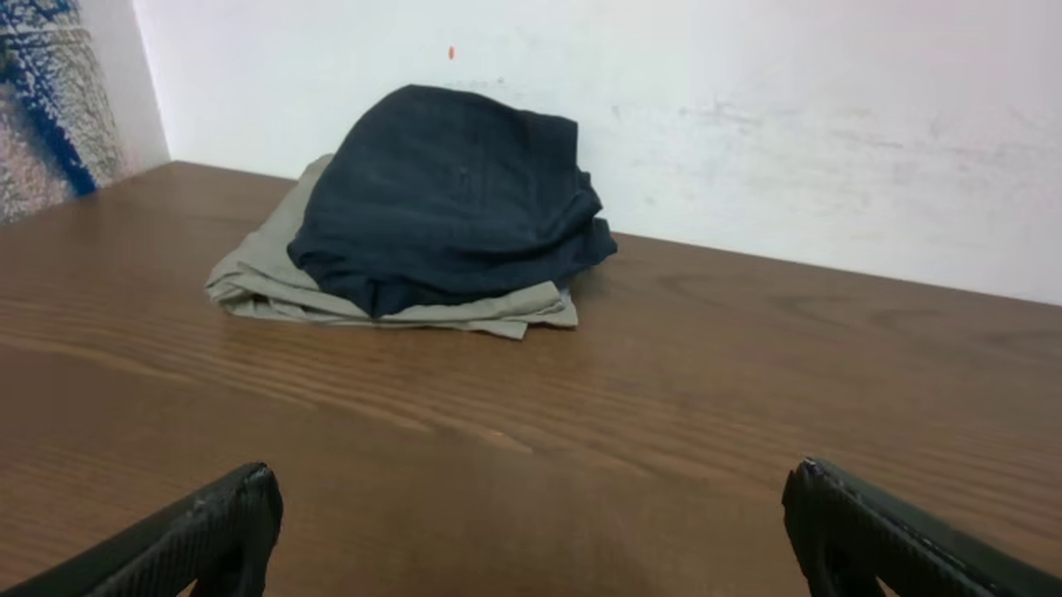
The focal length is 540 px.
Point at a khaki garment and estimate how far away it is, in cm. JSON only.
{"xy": [259, 287], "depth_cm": 39.3}
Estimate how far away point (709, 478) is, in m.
0.323
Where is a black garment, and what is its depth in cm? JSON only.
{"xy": [455, 204], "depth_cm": 43.9}
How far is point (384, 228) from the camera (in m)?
0.405
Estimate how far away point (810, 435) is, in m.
0.364
